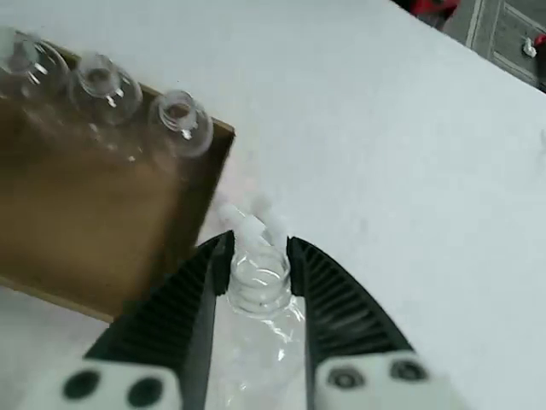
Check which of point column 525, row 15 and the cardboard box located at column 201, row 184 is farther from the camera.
Point column 525, row 15
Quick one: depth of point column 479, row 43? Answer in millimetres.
Approximately 1558 mm
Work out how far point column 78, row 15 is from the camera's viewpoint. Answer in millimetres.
Approximately 338 mm
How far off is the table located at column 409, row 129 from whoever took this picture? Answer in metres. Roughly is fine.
Approximately 0.41 m
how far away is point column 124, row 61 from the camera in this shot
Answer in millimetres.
Approximately 343 mm
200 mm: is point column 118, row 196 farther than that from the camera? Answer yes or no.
Yes
